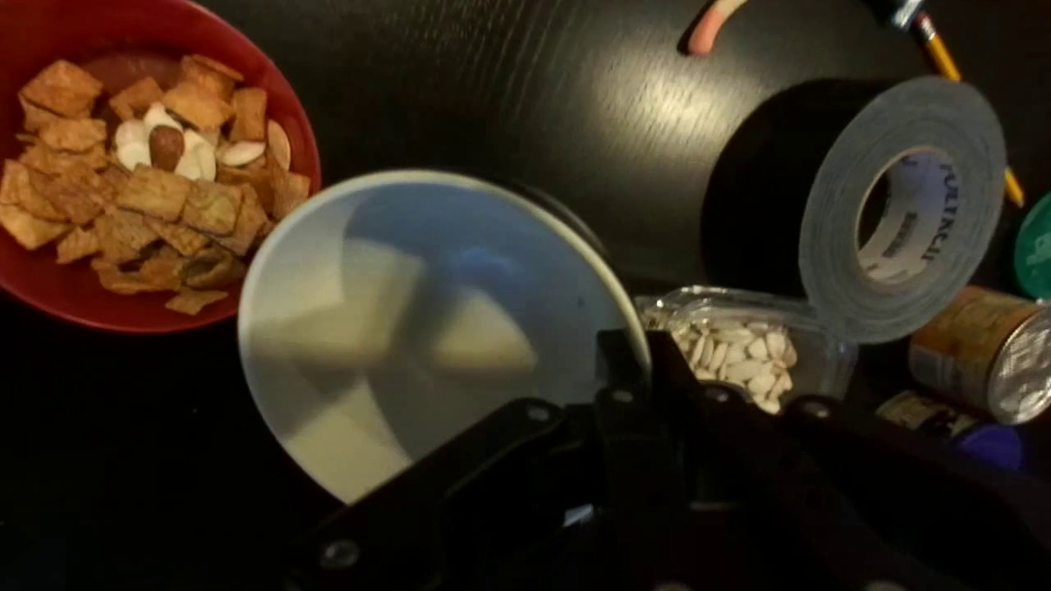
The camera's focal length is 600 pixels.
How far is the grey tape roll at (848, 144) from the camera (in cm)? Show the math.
Physical span ≈ 12.7 cm
Edge pixels: (811, 302), (904, 82)
Apparent span = sqrt((904 - 811)^2 + (302 - 82)^2) = 239 px
Depth = focal length * physical span / apparent span = 600 * 12.7 / 239 = 31.9 cm
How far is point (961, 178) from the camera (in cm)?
35.3
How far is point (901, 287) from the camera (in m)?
0.369
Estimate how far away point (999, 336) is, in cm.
40.1
